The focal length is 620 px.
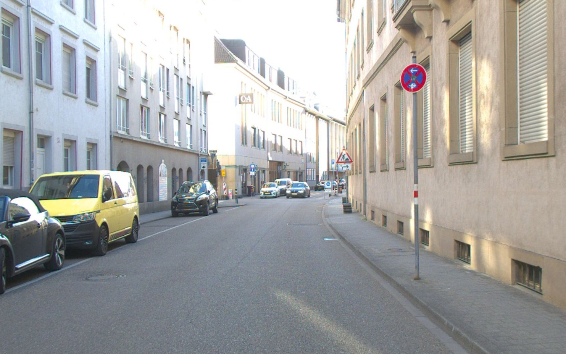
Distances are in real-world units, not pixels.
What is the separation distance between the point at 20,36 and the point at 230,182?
41.6 meters

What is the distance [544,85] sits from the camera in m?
8.06

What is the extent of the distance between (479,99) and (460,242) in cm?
272

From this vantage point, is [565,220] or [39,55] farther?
[39,55]

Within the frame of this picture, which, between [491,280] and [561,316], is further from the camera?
[491,280]

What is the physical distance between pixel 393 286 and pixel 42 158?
13978 millimetres

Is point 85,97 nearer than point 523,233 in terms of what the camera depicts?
No

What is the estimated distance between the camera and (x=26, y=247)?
31.9 ft

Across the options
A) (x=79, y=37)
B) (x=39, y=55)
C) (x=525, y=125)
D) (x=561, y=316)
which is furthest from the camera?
(x=79, y=37)

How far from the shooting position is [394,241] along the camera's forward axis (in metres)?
15.4

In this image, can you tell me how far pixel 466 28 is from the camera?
10.6 meters

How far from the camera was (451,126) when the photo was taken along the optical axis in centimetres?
1154

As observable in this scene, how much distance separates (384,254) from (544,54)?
19.3ft

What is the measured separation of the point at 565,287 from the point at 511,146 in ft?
7.29

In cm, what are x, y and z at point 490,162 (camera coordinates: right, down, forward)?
(322, -21, 957)

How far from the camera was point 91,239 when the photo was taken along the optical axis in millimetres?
13206

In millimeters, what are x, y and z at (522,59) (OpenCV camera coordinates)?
(3235, -1510, 8336)

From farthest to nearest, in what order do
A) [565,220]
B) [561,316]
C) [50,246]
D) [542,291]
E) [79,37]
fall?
[79,37], [50,246], [542,291], [565,220], [561,316]

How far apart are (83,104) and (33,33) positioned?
4.41 m

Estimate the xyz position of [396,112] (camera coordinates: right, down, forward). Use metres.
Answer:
(3.15, -1.70, 17.13)

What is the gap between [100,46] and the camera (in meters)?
24.8

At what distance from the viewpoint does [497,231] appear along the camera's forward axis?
30.5 feet

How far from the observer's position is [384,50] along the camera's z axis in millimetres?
19216
